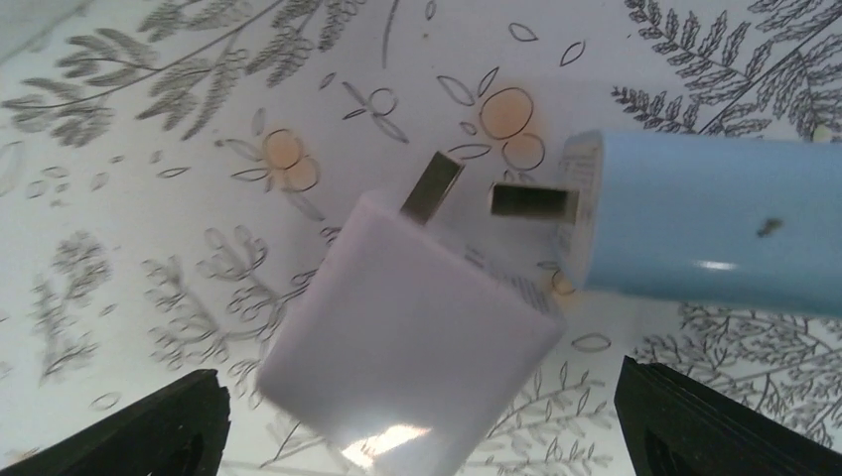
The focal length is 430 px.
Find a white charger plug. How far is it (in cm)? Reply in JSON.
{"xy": [419, 334], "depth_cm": 8.2}
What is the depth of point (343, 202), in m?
0.111
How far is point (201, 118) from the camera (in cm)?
11.2
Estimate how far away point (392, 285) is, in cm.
8.1
